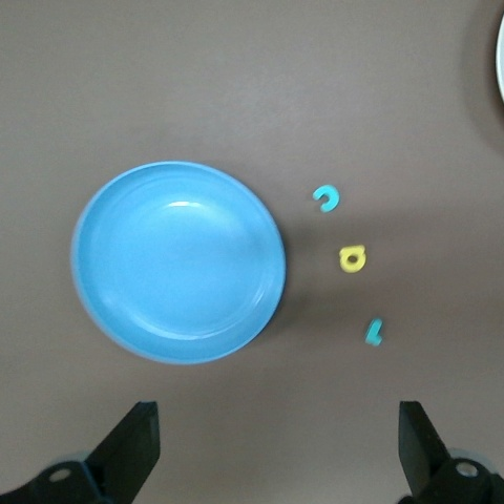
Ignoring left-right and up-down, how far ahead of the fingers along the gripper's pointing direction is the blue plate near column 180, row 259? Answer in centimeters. 23.9 cm
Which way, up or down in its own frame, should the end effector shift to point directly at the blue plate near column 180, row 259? up
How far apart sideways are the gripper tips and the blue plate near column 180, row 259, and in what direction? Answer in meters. left 0.114 m
